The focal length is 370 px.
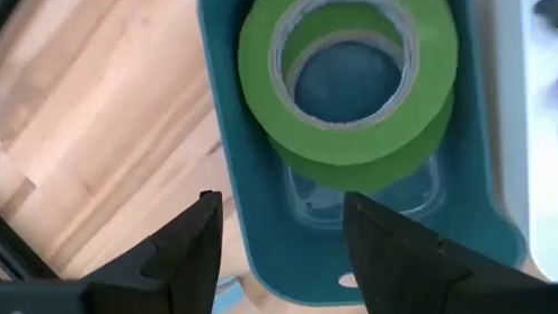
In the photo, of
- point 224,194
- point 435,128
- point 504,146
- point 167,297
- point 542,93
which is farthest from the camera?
point 224,194

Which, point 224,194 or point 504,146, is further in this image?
point 224,194

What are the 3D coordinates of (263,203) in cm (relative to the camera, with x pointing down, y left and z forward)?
(3.0, 1.1, 23.7)

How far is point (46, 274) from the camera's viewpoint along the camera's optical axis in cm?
32.8

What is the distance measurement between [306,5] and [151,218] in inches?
8.35

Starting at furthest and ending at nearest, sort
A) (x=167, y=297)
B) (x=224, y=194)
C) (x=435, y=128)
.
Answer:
(x=224, y=194), (x=435, y=128), (x=167, y=297)

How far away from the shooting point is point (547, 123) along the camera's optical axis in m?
0.246

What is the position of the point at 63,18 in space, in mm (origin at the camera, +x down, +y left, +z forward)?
(-115, 178, 284)

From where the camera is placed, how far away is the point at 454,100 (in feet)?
0.765

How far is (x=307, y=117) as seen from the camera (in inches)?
8.51

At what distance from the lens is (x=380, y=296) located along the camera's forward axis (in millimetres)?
86

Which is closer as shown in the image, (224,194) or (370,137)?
(370,137)

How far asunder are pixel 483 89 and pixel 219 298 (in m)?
0.231

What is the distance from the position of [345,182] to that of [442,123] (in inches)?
2.64

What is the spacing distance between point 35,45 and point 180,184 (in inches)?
6.79

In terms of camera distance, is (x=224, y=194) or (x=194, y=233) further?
(x=224, y=194)

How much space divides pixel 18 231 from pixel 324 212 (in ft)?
0.947

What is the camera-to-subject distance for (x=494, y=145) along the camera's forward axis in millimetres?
209

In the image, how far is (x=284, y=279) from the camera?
0.724 ft

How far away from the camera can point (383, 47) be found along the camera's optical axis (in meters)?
0.240

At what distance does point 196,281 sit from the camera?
0.075 meters

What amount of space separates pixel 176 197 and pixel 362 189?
152 mm

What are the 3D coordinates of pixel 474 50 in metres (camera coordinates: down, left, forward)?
(-0.057, -0.104, 0.201)
